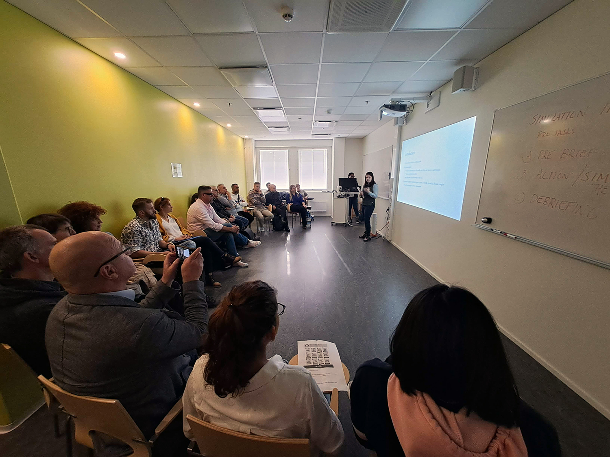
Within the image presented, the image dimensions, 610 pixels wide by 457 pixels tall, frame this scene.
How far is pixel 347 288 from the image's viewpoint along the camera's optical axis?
312 cm

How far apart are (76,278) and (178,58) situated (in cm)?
273

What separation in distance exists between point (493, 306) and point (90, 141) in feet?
14.9

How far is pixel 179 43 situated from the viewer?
7.36ft

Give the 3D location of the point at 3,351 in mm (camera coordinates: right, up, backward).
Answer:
(-1732, -706, -1303)

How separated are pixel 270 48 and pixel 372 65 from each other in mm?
1210

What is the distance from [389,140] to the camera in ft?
17.8

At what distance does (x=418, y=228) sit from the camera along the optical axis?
3.98 meters

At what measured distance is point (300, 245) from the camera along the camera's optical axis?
5035 millimetres

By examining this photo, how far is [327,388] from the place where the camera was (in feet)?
3.60

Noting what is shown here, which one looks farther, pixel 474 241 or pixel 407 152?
pixel 407 152

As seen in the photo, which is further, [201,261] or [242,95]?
[242,95]

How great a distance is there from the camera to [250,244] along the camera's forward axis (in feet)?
16.4

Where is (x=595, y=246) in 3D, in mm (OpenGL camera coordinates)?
(1936, -122, -1507)

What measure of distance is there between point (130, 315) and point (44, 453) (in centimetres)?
133

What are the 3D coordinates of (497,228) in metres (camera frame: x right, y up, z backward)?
(1.94, 0.00, -2.29)

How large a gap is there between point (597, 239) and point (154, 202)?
4.48m

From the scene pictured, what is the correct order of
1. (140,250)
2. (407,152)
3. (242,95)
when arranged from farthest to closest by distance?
(407,152), (242,95), (140,250)

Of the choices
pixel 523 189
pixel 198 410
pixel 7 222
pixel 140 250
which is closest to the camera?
pixel 198 410

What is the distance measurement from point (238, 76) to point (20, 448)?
374 centimetres

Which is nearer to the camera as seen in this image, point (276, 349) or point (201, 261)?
point (201, 261)

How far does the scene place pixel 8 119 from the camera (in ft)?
5.56

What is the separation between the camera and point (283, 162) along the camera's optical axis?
28.4 ft
